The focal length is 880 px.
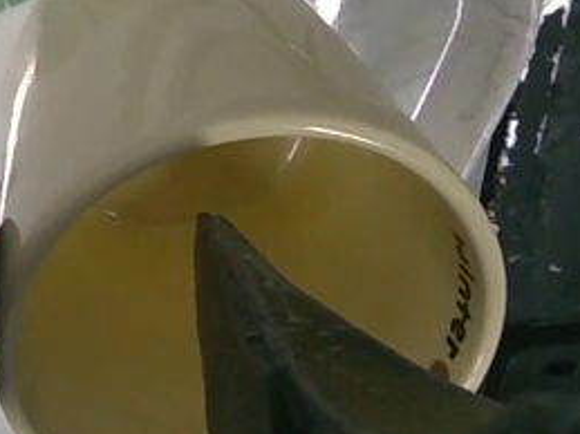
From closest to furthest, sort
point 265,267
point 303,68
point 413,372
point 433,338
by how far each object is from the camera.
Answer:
1. point 413,372
2. point 265,267
3. point 303,68
4. point 433,338

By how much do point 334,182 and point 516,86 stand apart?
77 millimetres

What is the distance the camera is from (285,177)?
0.21m

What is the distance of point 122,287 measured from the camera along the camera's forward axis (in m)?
0.19

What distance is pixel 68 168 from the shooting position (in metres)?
0.12

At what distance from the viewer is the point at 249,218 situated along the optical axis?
0.21 metres

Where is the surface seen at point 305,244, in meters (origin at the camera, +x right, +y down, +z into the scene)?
(0.003, 0.006, 0.195)

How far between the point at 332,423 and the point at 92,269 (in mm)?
130

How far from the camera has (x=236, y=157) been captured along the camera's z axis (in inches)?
8.29

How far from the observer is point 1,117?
209 mm

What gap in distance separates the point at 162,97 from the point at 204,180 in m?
0.09

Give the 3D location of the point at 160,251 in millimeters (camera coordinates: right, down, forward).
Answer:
(-31, 8, 209)

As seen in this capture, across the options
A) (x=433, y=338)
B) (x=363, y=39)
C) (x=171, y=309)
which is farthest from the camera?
(x=363, y=39)

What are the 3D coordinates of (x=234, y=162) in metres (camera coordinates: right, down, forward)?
(-0.014, -0.013, 0.211)

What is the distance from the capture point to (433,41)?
22.5cm

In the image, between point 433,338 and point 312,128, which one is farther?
point 433,338

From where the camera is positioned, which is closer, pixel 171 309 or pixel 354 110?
pixel 354 110

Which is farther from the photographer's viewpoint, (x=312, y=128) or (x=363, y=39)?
(x=363, y=39)

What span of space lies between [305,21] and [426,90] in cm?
6.4

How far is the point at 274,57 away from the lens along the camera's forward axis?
0.457ft

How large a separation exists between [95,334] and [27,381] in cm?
3.6

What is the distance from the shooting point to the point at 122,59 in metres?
0.14

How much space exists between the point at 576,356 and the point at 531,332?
0.58 inches
